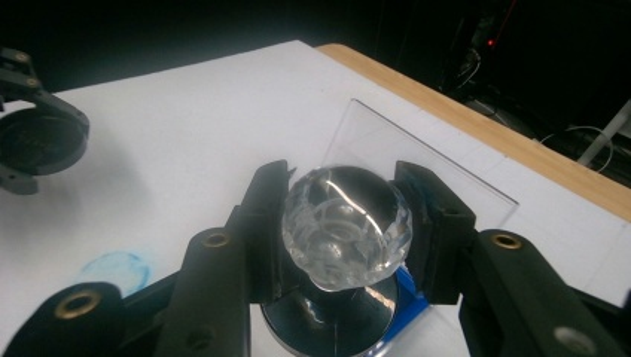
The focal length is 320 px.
The distance from the camera to the spot at pixel (220, 235) is 75 mm.
In the real scene, the spot at pixel (220, 235) and the spot at pixel (628, 210) are separated by 443 mm, point to point.
Of the spot at pixel (109, 104) and the spot at pixel (487, 79), the one with the larger depth is the spot at pixel (487, 79).
In this image, the depth of the spot at pixel (24, 176) is roughly 206 mm.
The distance from the camera to the spot at pixel (168, 188) is 291 mm.
The picture puts the spot at pixel (134, 168) at a depth of 306 mm.
